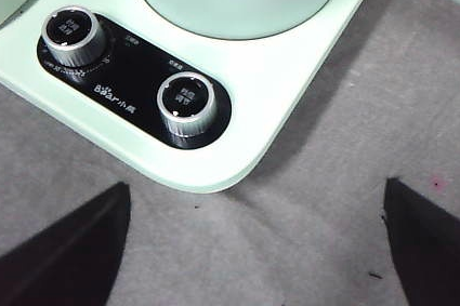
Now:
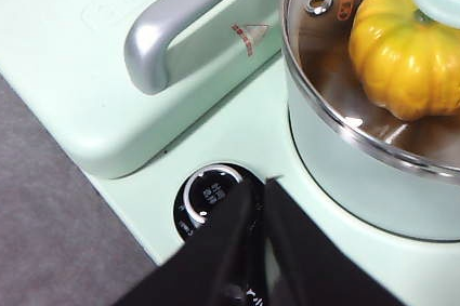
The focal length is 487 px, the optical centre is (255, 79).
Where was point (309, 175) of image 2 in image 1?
[153, 11]
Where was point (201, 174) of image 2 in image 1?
[55, 15]
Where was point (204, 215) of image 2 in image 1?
[64, 45]
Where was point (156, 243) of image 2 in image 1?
[26, 81]
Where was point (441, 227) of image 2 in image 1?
[253, 20]
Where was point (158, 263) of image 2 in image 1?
[31, 96]
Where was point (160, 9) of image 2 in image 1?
out of view
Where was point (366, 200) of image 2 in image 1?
[194, 9]
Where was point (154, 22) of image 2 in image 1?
out of view
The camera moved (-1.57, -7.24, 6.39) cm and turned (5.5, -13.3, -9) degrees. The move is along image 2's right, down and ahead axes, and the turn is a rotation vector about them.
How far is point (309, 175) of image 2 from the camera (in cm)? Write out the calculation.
Match in image 1: (153, 11)
Lens distortion: small
With the camera's turn undone = (153, 11) rotated by (-5.5, 13.3, 9) degrees = (275, 53)
Parallax in y = 53 - 175 = -122 px
Pixels from centre = 53 - 79 = -26 px
Depth = (focal length × move down - pixels from centre × move ahead) / parallax = (487 × (-7.24) - (-26) × 6.39) / (-122) = (-3525.88 - (-166.14)) / (-122) = -3359.74 / (-122) = 27.5 cm
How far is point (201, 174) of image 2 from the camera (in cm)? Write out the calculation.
Match in image 1: (55, 15)
Lens distortion: small
With the camera's turn undone = (55, 15) rotated by (-5.5, 13.3, 9) degrees = (186, 45)
Parallax in y = 45 - 174 = -129 px
Pixels from centre = 45 - 79 = -34 px
Depth = (focal length × move down - pixels from centre × move ahead) / parallax = (487 × (-7.24) - (-34) × 6.39) / (-129) = (-3525.88 - (-217.26)) / (-129) = -3308.62 / (-129) = 25.6 cm
